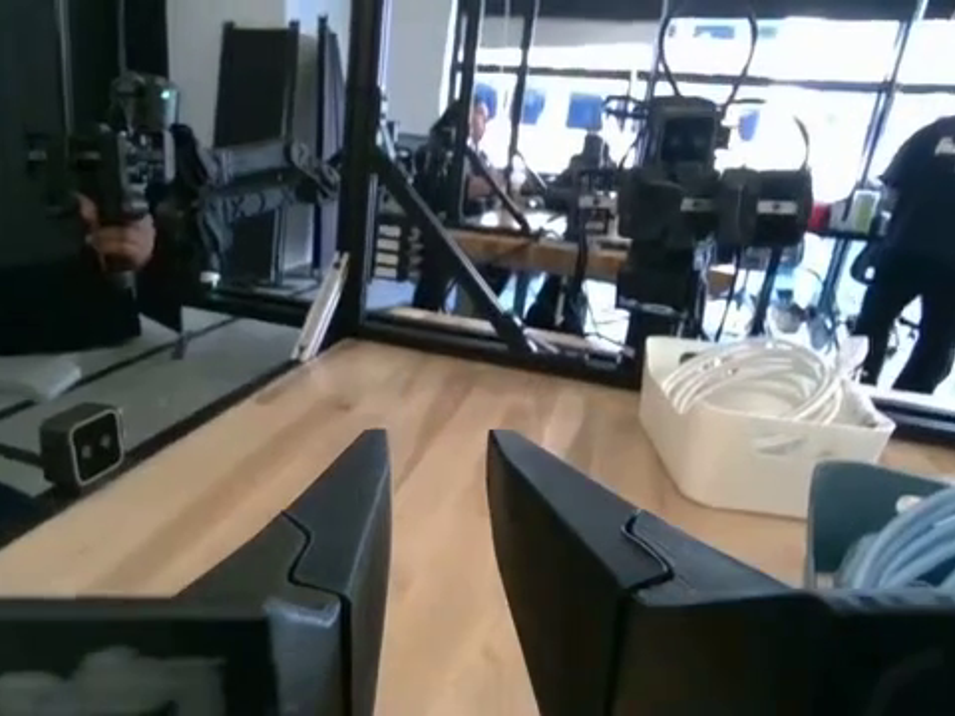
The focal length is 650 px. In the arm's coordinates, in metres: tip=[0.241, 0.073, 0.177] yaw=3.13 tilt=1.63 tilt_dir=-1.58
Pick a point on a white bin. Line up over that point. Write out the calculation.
White bin: at (741, 458)
Going straight down, the gripper lands: below the image
Gap right in the image ~ 0.250 m
Gap up in the image ~ 0.328 m
Image right, in the arm's axes = (cos(yaw), sin(yaw)) = (cos(3.13), sin(3.13)) = (-1.000, 0.012)
Image up, in the arm's axes = (-sin(yaw), cos(yaw)) = (-0.012, -1.000)
Move = gap right * image right + gap up * image up = 0.250 * (-1.000, 0.012) + 0.328 * (-0.012, -1.000) = (-0.254, -0.325) m
Target = tip + move = (0.241, 0.073) + (-0.254, -0.325) = (-0.013, -0.252) m
Length of the move = sqrt((-0.254)**2 + (-0.325)**2) = 0.412 m
Lined up before moving (within 0.02 m)? 0.412 >= 0.02, so no
